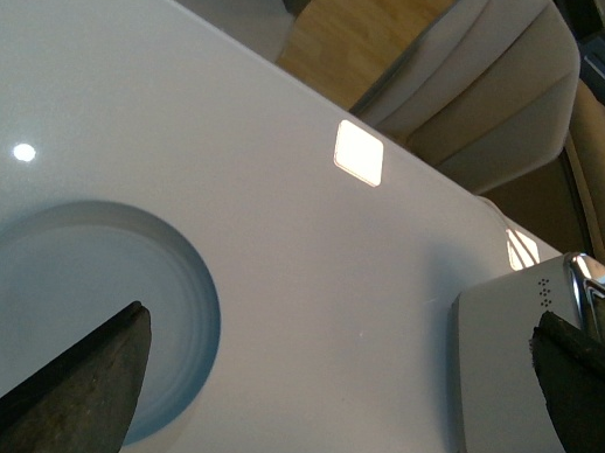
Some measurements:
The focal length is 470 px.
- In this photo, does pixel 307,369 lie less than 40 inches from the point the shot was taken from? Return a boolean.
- True
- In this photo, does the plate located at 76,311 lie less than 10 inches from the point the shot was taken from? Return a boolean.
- False
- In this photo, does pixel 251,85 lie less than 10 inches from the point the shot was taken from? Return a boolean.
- False
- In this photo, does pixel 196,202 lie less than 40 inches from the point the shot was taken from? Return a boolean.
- True
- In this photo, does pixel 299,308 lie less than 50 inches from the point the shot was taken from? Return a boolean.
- True
